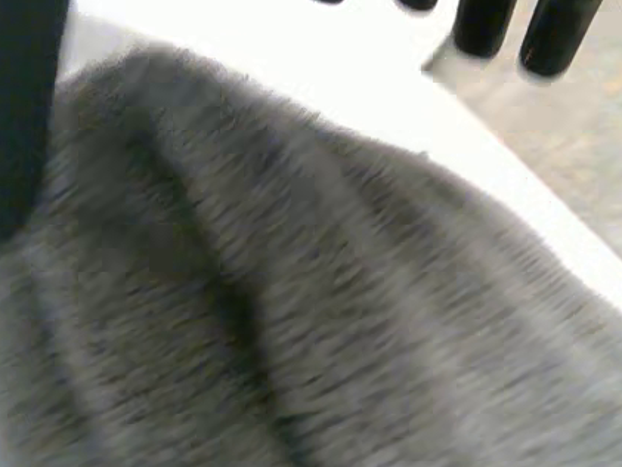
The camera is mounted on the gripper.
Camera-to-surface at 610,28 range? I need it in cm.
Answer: 68.3
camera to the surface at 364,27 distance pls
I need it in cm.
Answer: 76.8
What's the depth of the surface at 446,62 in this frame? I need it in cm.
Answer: 85.8
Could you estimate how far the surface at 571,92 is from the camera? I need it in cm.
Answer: 71.2
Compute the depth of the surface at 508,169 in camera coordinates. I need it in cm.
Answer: 67.5
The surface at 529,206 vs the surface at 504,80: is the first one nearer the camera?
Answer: Yes.
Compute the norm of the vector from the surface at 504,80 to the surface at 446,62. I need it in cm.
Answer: 10.8
